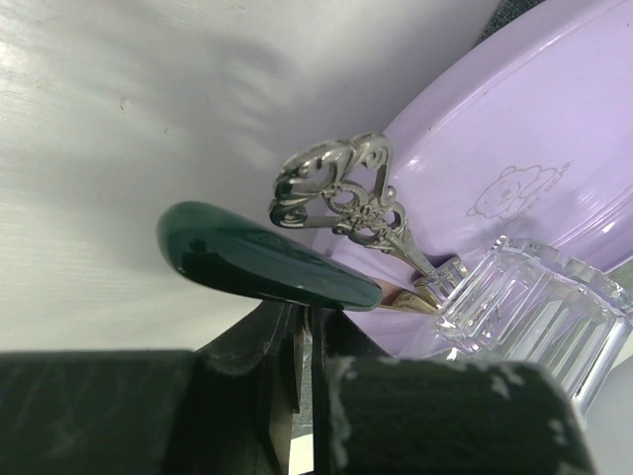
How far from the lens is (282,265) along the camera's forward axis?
0.253ft

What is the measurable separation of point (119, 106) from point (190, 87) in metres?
0.019

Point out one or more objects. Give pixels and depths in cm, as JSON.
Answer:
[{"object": "ornate metal handle", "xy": [341, 189], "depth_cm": 9.4}, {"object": "dark green handle", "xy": [258, 261], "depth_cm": 7.3}]

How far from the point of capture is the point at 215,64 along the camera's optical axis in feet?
0.335

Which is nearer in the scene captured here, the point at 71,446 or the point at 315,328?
the point at 71,446

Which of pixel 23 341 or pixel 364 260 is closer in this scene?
pixel 364 260

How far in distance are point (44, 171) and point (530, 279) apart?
182mm

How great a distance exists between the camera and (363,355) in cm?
7.6

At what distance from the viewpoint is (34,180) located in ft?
0.349

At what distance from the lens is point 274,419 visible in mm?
64

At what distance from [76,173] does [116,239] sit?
28 mm

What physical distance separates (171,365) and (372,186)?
76 millimetres

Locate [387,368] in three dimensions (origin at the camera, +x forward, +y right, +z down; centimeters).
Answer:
(3.3, 0.6, 1.1)

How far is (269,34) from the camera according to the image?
10.2cm

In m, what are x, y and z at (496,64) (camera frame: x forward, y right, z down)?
(0.094, 0.045, -0.044)

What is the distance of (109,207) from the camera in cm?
12.0

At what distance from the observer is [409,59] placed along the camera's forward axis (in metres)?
0.123

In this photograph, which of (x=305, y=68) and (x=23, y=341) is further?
(x=23, y=341)
